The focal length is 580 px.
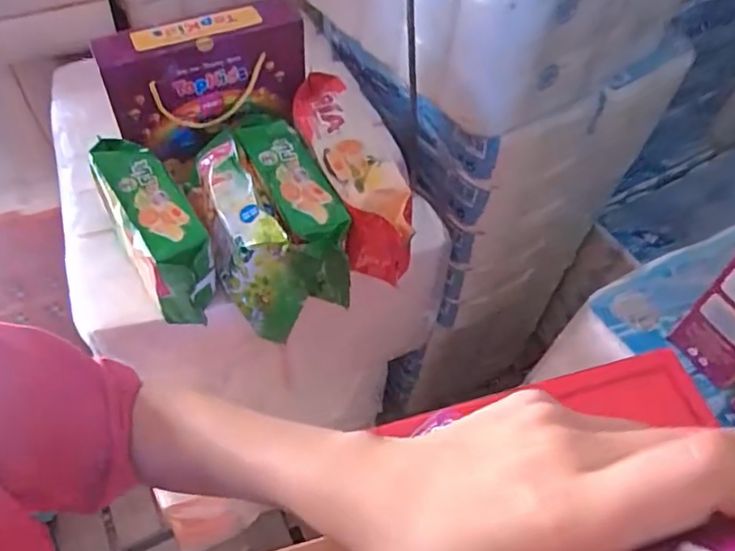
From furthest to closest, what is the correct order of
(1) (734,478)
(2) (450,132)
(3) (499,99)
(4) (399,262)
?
(2) (450,132), (3) (499,99), (4) (399,262), (1) (734,478)

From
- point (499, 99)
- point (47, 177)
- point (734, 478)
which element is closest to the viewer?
point (734, 478)

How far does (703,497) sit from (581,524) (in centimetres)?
2.8

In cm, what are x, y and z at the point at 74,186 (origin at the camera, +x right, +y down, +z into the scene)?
(-41.8, -12.7, 79.5)

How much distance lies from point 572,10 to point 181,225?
50.9 cm

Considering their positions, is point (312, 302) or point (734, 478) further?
point (312, 302)

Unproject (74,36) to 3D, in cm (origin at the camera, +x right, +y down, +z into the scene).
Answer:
(-48.8, -39.7, 93.5)

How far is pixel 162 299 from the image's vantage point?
0.63 meters

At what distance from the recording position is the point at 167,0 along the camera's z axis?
3.188 ft

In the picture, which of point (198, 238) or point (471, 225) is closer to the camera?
point (198, 238)

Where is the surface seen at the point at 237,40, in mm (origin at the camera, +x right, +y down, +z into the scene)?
(-155, -276, 683)

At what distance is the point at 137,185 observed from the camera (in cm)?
66.2

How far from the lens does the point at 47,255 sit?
48.16 inches

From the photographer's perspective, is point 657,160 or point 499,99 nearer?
point 499,99

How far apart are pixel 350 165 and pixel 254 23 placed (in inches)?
8.05

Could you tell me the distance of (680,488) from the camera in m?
0.14

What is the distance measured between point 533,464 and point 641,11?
2.646ft

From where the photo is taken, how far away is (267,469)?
0.802ft

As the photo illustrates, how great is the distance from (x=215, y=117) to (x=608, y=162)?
0.64m

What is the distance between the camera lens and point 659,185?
4.756 ft

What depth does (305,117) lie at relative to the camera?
71.7 centimetres

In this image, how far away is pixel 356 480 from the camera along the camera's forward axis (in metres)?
0.21

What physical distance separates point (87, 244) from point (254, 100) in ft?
0.94
